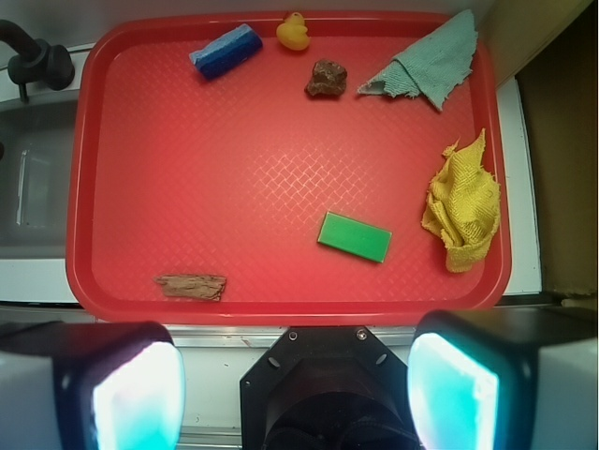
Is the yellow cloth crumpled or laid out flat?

The yellow cloth is crumpled.

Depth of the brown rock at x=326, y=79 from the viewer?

Its depth is about 0.294 m.

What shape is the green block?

The green block is rectangular.

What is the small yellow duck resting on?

The duck is on the red tray.

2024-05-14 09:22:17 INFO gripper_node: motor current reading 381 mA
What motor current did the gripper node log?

The gripper node logged a motor current of 381 mA.

